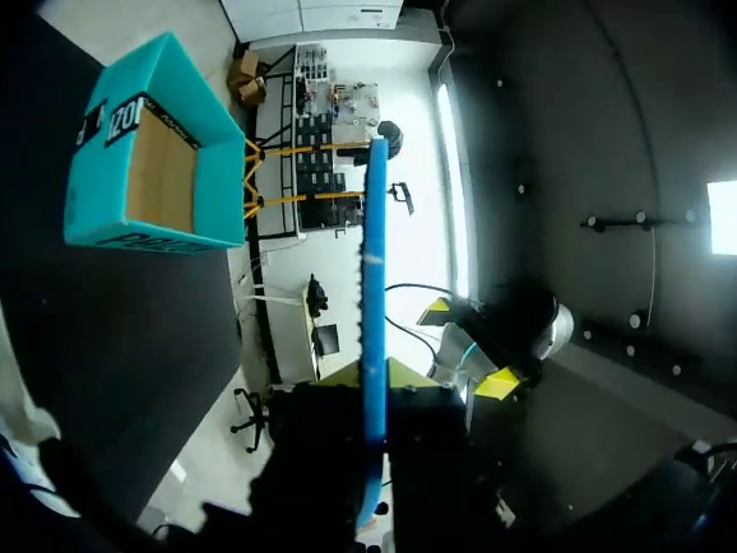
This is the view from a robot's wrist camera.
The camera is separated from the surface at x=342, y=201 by 8.7ft.
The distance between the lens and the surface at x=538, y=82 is 6.3ft.
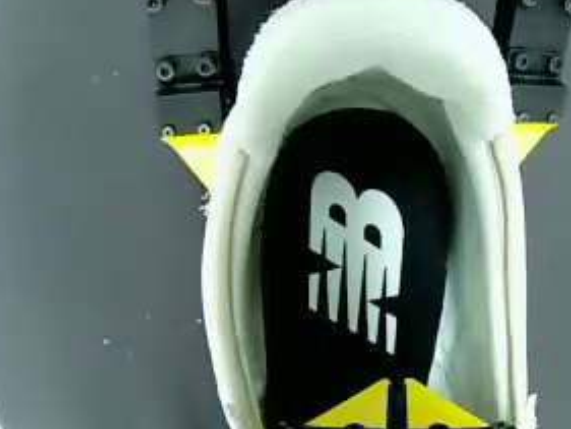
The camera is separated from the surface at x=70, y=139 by 0.6ft.
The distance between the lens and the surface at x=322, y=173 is 0.4ft.
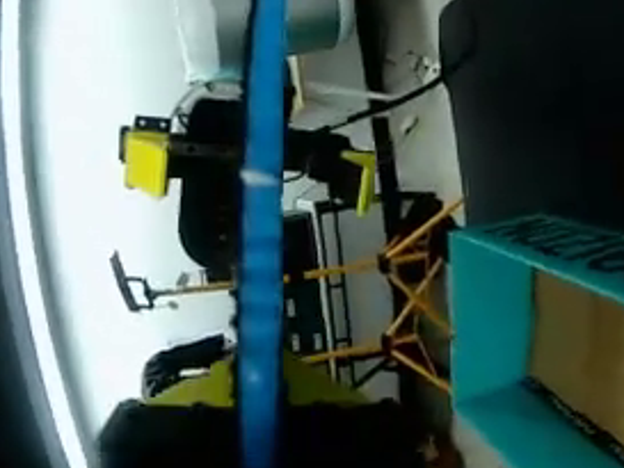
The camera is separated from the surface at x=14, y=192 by 8.2ft.
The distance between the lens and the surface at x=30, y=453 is 9.2ft.
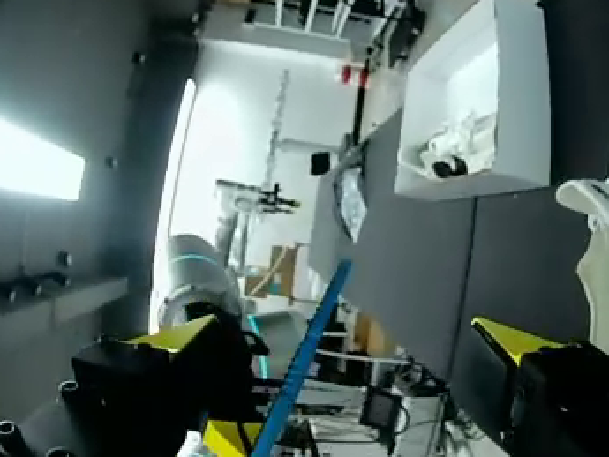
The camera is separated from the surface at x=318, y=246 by 8.2ft.
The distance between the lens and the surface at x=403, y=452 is 5.8ft.
